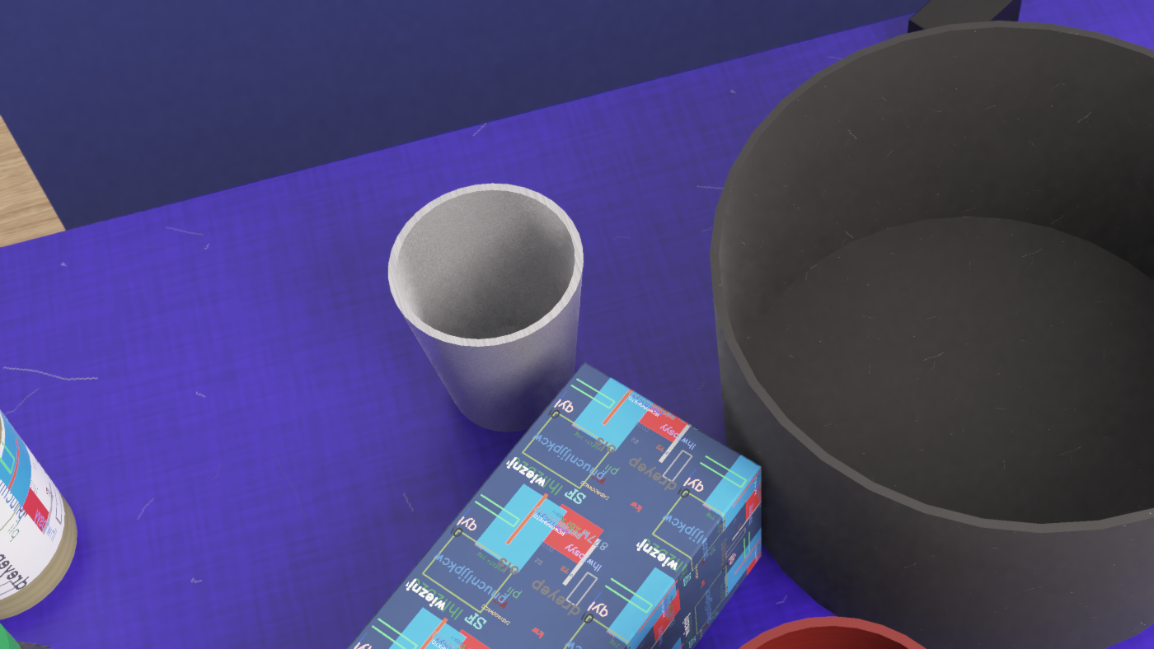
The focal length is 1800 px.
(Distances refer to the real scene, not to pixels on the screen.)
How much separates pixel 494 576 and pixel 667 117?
0.262 m

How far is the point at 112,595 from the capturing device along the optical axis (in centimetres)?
67.4

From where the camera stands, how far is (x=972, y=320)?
27.61 inches

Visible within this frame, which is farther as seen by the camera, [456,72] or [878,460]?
[456,72]

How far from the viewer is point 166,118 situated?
117.2 centimetres

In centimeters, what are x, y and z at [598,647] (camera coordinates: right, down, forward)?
(0.7, 10.2, 56.9)

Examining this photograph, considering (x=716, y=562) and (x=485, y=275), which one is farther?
(x=485, y=275)

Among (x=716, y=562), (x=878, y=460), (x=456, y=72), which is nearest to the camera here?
(x=716, y=562)

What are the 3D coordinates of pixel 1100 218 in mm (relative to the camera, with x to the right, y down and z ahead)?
(204, -41, 702)

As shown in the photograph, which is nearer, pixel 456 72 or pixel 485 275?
pixel 485 275

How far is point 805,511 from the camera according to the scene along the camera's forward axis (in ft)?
1.947

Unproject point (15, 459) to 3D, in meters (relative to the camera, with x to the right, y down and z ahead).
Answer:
(-0.197, 0.047, 0.631)

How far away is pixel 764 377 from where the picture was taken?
0.696 m

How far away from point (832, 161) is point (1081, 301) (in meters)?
0.117

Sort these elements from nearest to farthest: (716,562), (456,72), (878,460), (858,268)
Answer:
(716,562) < (878,460) < (858,268) < (456,72)

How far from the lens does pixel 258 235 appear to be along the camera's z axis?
75.8 cm

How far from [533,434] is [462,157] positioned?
0.195 m

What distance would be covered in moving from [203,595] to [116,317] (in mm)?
136

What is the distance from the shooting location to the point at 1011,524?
1.751 feet

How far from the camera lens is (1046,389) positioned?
0.682 metres

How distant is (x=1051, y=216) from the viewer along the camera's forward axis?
28.15 inches

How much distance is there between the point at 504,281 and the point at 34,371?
19.9cm

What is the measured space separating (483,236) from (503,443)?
0.267 ft
